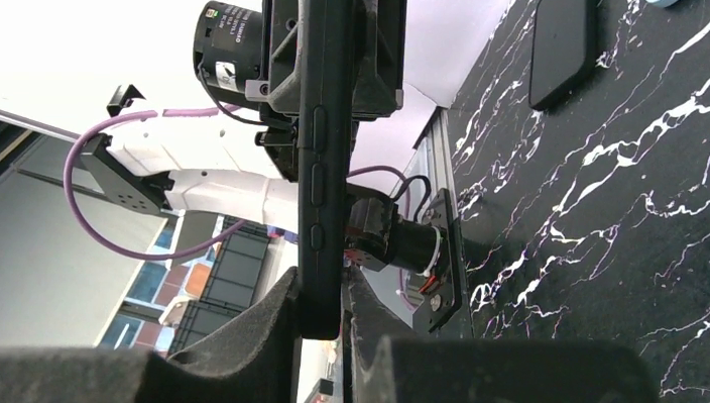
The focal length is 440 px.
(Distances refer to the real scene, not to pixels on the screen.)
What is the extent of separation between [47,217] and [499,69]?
126.87 inches

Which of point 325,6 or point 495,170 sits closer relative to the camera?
point 325,6

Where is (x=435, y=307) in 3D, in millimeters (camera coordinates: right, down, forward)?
(93, 123, 506)

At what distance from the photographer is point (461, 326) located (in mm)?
450

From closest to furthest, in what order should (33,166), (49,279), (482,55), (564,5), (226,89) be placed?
(226,89) < (564,5) < (482,55) < (49,279) < (33,166)

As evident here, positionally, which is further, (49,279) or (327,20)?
(49,279)

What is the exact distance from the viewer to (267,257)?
2.751 meters

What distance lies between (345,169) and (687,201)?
228 millimetres

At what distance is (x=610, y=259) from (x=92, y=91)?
0.830 meters

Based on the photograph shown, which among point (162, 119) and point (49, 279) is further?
point (49, 279)

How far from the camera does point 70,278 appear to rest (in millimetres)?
2673

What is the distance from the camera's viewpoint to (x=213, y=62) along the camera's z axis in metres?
0.290

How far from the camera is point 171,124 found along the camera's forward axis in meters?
0.400

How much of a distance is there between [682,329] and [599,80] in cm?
21.5

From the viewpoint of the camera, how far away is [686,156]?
259 mm

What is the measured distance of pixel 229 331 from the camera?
0.280 feet

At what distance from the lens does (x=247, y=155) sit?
38.4cm

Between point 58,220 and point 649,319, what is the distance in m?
3.404

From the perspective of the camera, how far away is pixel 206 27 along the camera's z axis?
11.22 inches

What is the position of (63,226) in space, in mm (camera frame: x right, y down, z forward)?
(-1960, 168, 2858)

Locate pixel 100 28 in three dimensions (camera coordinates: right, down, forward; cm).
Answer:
(-40.6, -27.4, 69.3)

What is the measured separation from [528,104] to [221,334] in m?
0.450

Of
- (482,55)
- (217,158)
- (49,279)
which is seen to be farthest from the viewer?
(49,279)
